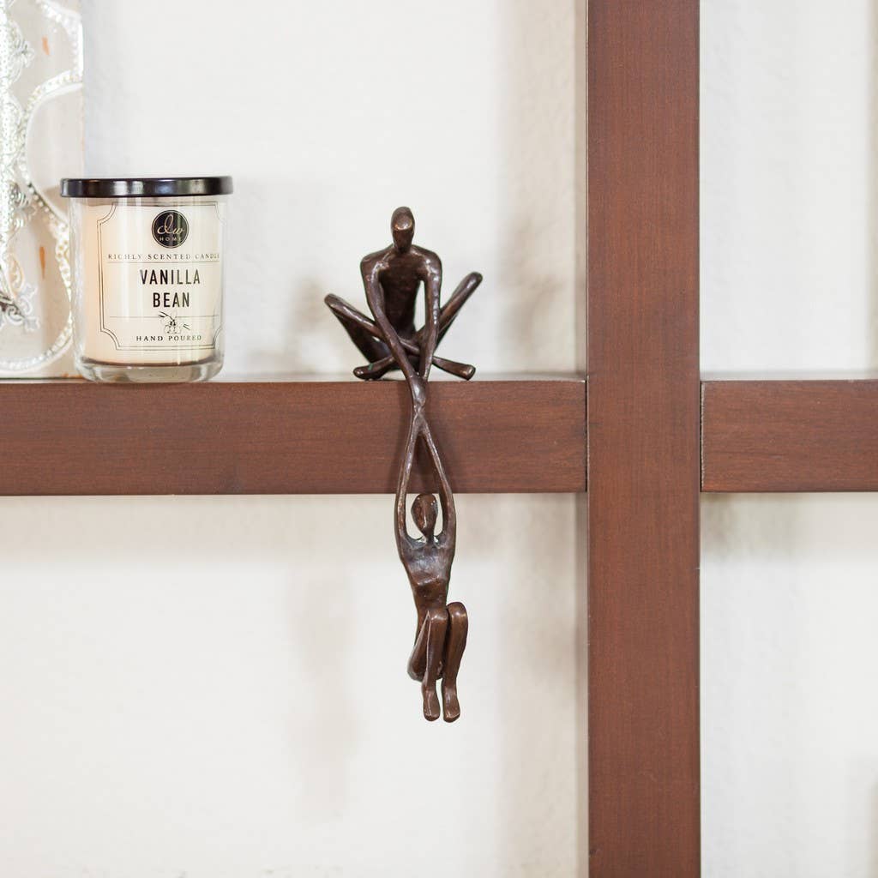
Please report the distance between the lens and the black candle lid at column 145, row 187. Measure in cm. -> Approximately 71cm.
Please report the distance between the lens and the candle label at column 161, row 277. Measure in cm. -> Approximately 71cm.
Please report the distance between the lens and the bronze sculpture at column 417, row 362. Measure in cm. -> Approximately 74cm.
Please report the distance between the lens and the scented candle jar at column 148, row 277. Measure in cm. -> Approximately 71cm.
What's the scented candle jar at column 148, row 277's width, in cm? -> Something like 7cm.
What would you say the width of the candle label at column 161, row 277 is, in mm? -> Around 54mm across.
